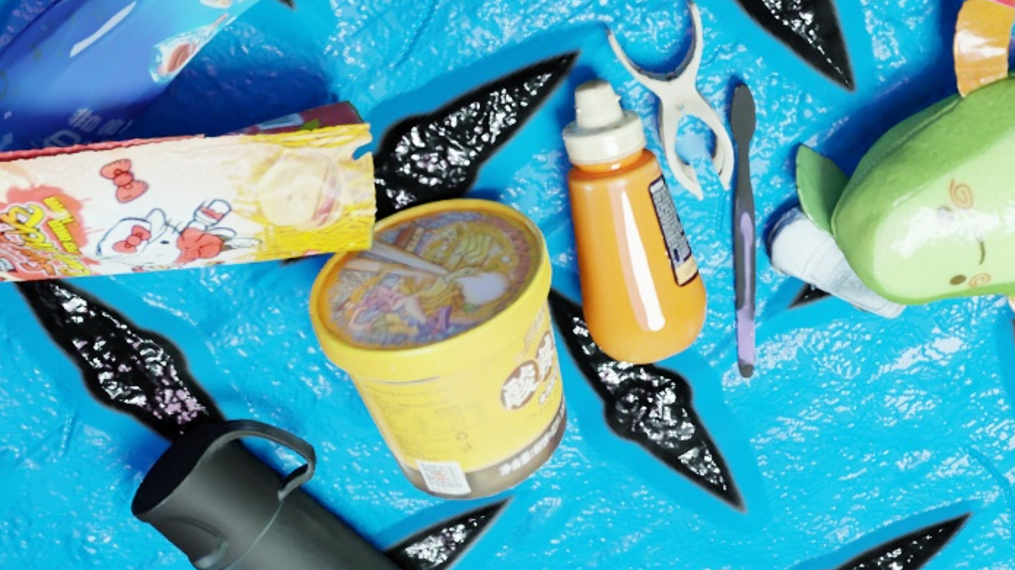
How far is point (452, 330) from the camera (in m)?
0.626
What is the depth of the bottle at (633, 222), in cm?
69.6
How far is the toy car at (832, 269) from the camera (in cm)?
74.1
